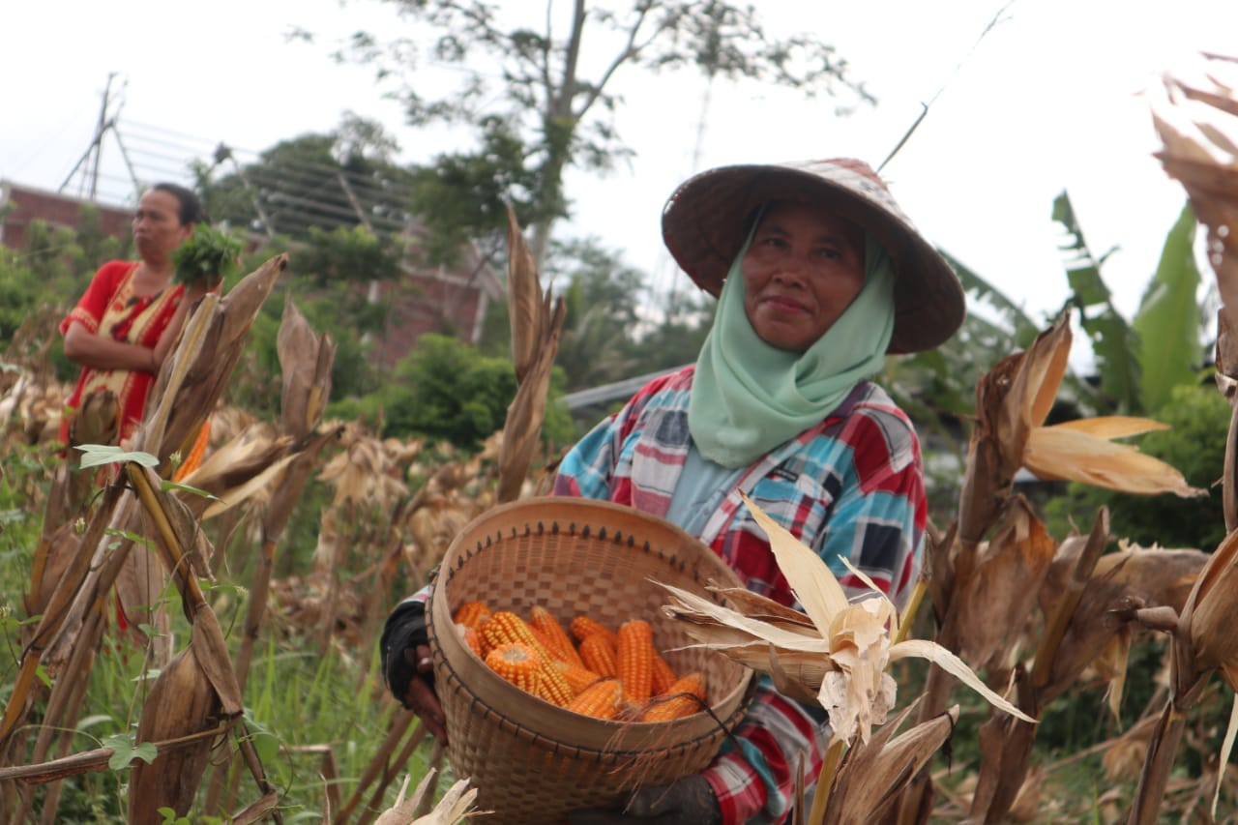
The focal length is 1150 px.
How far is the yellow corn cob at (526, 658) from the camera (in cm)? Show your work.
Edges: (494, 612), (561, 706)
Actual size ≈ 13.2 cm
Size in the image = sqrt((561 - 494)^2 + (706 - 612)^2) = 115 px
Distance from the camera = focal length * actual size / size in the image = 1150 * 13.2 / 115 = 132.0 cm
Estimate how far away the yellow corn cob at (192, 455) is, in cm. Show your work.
Edges: (210, 421), (174, 481)
Actual size ≈ 14.5 cm
Size in the image = sqrt((210 - 174)^2 + (481 - 421)^2) = 70 px
Distance from the camera = focal length * actual size / size in the image = 1150 * 14.5 / 70 = 238.2 cm
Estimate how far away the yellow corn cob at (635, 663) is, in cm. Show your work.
Edges: (635, 619), (635, 706)
Actual size ≈ 10.4 cm
Size in the image = 706 - 619 = 87 px
Distance from the camera = focal length * actual size / size in the image = 1150 * 10.4 / 87 = 137.5 cm
